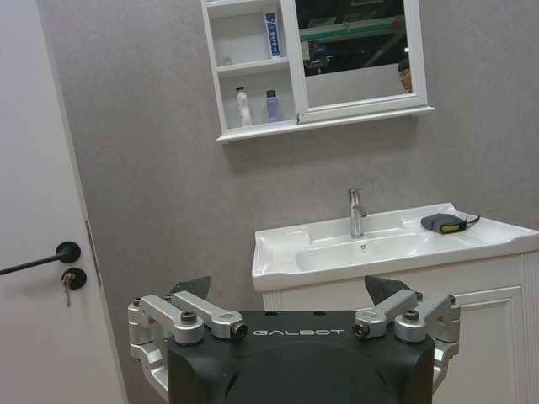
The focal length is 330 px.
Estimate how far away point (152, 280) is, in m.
1.35
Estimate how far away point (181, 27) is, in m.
1.24
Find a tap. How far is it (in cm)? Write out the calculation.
Location: (358, 212)
Opposite edges: (357, 188), (359, 237)
Apparent span = √((359 − 357)² + (237 − 188)²) = 49 px
Actual span ≈ 19.0 cm
Depth = focal length × actual span / apparent span = 330 × 19.0 / 49 = 128.0 cm
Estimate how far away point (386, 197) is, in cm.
133.4
